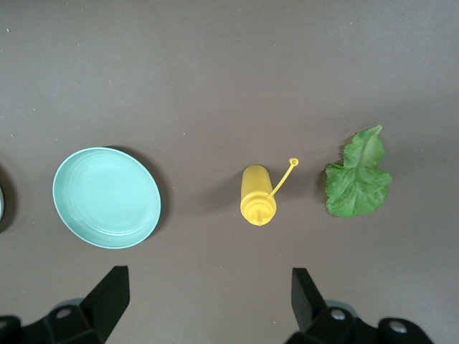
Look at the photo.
Q: how far to the green lettuce leaf from the fingertips
A) 8.9 cm
B) 18.9 cm
C) 85.2 cm
D) 40.1 cm
A: D)
Q: How far apart sideways are the gripper tips and the mint-green plate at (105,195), and in what direction?
A) right: 22.2 cm
B) left: 22.2 cm
A: B)
Q: Tell me the sideways distance I'd have to cover to line up with the yellow squeeze bottle.
A) left: 4.9 cm
B) right: 4.9 cm
A: B)
Q: Along the approach direction, how far is the yellow squeeze bottle past the fingertips?
A) 19.3 cm
B) 31.0 cm
A: A)
